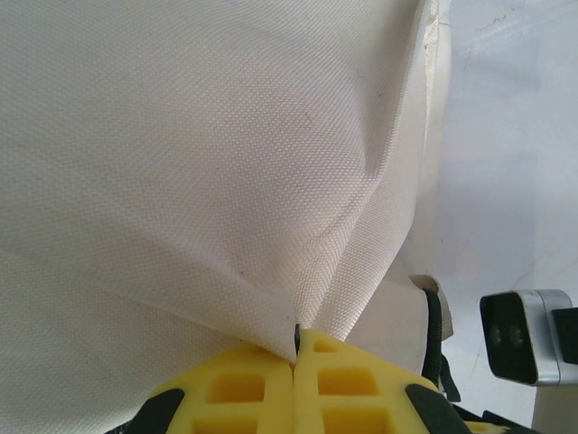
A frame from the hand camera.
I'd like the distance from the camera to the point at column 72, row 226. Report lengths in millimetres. ~77 millimetres.
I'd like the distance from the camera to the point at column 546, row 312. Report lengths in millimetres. ~158 millimetres.
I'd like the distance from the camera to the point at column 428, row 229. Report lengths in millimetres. ~318 millimetres.
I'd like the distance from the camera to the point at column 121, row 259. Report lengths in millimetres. ~80 millimetres.
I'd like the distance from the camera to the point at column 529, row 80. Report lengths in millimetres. ~396 millimetres.
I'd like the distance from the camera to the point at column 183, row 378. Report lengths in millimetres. ~67 millimetres.
